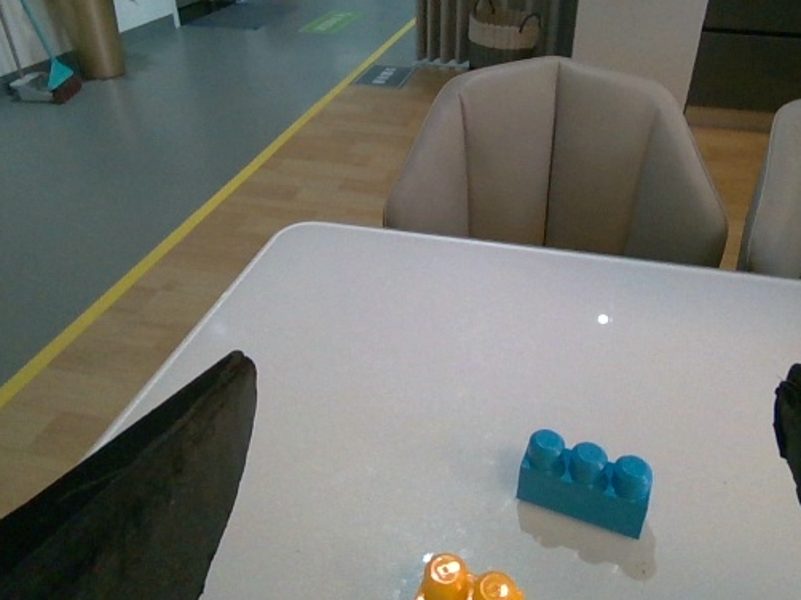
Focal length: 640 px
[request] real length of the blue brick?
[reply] End to end, the blue brick spans about 9.1 centimetres.
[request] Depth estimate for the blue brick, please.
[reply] From the viewpoint of this photo, the blue brick is 45.4 centimetres away.
